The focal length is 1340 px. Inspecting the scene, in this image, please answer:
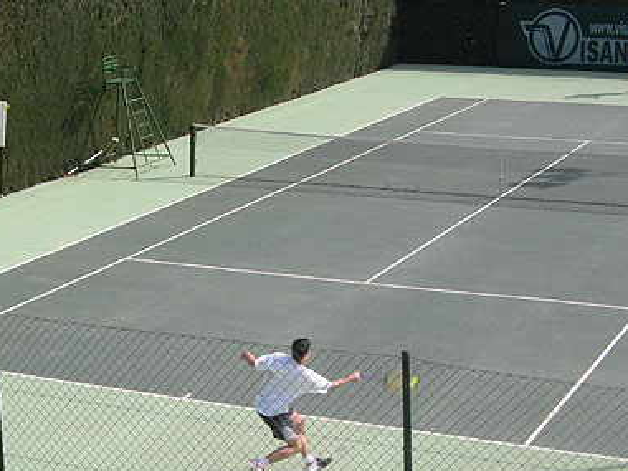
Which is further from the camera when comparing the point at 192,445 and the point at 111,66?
the point at 111,66

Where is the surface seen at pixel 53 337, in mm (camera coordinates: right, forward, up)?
(-3049, 15750, -1199)

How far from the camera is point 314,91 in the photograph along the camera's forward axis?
33.3 m

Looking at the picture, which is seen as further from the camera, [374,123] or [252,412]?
[374,123]

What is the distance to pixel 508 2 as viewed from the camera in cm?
3657

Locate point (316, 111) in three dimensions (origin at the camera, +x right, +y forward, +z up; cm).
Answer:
(6, 3061, 284)

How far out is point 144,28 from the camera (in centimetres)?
2626

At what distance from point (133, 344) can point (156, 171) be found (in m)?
9.69

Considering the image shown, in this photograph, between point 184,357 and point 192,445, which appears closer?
point 192,445

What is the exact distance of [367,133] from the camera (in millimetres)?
27926

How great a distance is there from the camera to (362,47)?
35737mm

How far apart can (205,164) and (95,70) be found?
2707mm

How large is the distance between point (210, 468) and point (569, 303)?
20.3 feet

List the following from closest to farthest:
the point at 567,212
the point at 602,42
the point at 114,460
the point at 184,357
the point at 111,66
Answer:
the point at 114,460
the point at 184,357
the point at 567,212
the point at 111,66
the point at 602,42

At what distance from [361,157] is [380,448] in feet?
43.8

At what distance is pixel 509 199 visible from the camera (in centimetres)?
2198

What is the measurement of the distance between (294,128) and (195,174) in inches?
181

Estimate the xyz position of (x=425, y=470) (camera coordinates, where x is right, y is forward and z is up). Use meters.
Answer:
(1.00, 11.99, -2.09)

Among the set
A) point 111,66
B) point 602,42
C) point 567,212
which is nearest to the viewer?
point 567,212

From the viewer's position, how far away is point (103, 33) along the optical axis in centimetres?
2505

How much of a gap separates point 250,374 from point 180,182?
9830 millimetres

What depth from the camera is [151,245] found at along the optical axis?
775 inches

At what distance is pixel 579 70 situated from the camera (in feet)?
118
